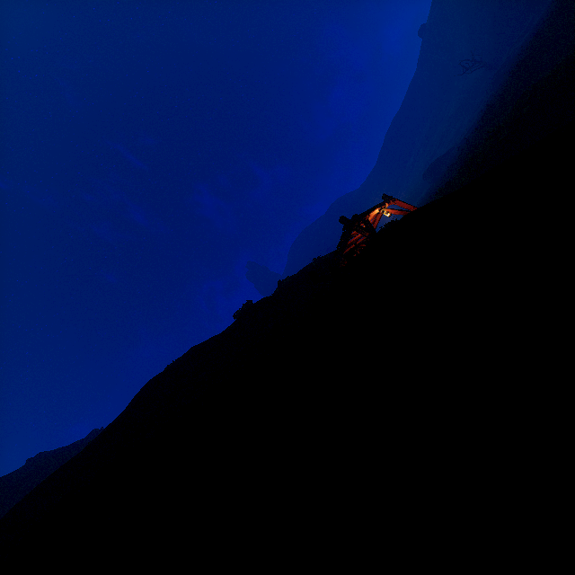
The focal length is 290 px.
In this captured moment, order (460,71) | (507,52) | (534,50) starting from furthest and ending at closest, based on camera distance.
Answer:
(460,71), (507,52), (534,50)

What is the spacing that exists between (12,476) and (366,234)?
3553 cm

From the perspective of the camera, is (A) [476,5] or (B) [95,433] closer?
(B) [95,433]

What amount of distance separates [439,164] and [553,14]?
30.6 metres

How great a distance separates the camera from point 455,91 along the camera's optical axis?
67938 millimetres

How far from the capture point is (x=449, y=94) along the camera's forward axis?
238 ft

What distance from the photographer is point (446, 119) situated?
69625 mm

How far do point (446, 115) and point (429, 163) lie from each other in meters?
13.0

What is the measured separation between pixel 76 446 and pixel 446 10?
4135 inches

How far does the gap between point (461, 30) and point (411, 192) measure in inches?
1357

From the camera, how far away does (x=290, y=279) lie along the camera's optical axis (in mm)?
17750

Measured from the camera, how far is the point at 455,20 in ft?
203

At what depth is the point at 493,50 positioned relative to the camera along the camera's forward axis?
5031cm

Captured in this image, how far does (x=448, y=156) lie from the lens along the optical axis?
51750 millimetres

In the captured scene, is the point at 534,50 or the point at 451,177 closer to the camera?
the point at 534,50

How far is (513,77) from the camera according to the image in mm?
25766

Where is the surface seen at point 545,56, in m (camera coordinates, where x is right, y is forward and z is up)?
(18.36, 20.44, 16.45)

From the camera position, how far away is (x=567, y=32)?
19562 mm

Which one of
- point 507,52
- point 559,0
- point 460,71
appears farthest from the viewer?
point 460,71

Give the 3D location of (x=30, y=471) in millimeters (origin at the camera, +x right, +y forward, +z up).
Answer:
(-22625, 25359, -16206)

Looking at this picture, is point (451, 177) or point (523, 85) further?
point (451, 177)

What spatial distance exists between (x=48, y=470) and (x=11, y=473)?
12.3 ft

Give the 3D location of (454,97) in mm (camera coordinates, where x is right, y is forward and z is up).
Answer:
(39600, 68312, 45150)
